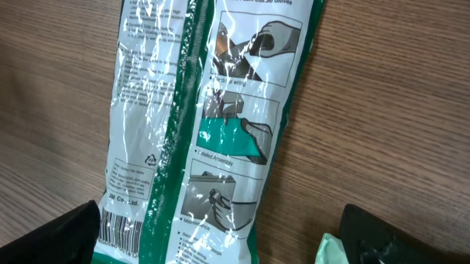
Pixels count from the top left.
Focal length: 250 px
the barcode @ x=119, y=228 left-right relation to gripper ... left
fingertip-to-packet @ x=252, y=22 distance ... 112 mm
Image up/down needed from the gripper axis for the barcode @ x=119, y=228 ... down
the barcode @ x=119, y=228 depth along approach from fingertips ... 63 mm
